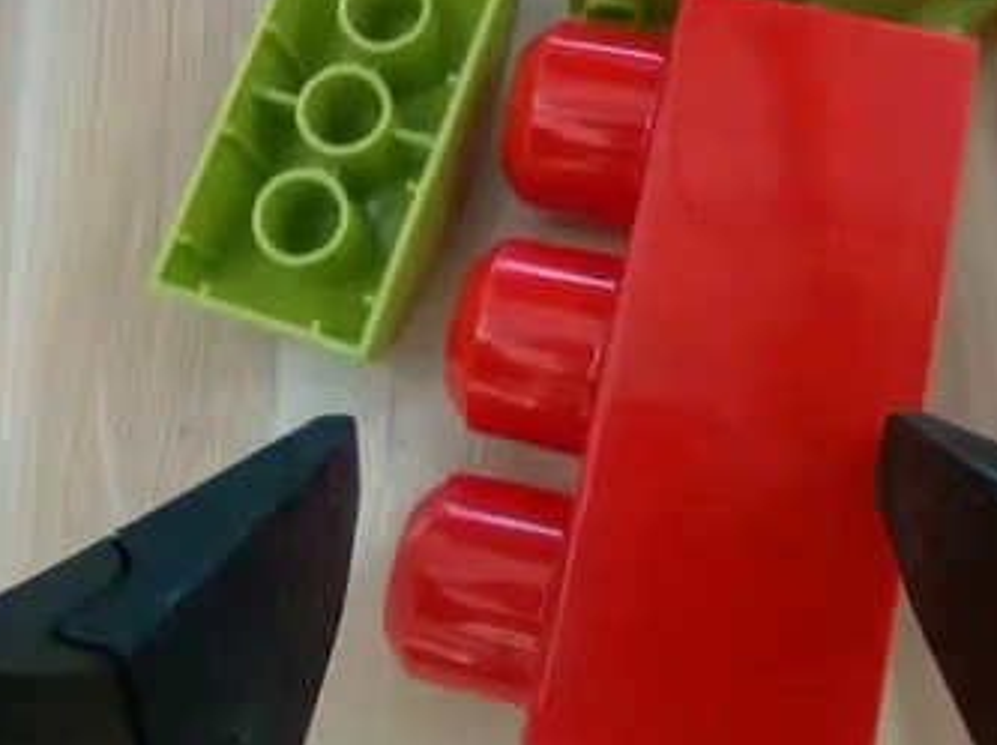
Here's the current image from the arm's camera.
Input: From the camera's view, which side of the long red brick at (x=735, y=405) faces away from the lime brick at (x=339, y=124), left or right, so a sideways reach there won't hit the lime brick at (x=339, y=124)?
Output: Right
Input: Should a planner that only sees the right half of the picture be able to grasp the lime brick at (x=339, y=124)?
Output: No
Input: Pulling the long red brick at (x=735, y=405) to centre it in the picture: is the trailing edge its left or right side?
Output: Right
